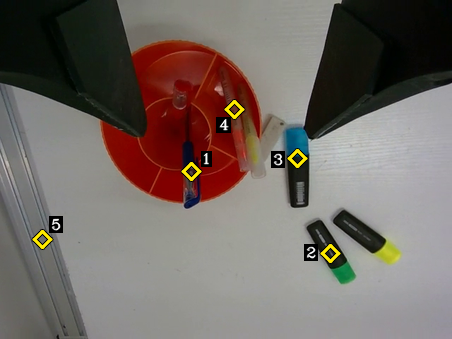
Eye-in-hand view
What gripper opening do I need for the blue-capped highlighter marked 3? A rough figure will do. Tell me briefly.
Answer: I'd estimate 0.03 m.
